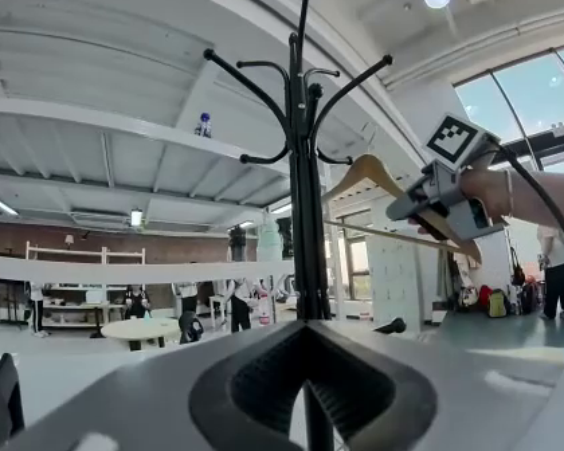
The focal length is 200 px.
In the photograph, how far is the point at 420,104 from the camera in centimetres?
308.7

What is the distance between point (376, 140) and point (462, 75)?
3.349m

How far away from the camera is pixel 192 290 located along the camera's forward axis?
12.130 ft

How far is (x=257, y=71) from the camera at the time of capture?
1.287 metres

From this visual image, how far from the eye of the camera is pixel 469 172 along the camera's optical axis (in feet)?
0.614

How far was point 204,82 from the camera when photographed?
3.946ft

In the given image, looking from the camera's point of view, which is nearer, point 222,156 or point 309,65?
point 222,156

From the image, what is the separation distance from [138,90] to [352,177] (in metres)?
1.967

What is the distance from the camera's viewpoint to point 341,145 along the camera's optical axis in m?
2.441

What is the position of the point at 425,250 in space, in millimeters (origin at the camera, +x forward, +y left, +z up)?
(3083, -2522, -467)

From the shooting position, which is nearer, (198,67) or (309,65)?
(309,65)

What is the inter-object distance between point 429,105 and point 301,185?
4.472 metres

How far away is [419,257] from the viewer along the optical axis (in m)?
3.143

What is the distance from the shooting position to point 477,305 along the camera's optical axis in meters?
2.204

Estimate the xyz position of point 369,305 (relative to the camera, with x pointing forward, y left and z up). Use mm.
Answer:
(3796, -1781, -1671)

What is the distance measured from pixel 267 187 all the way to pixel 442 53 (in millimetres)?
4312

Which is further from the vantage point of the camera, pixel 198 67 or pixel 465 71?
pixel 465 71
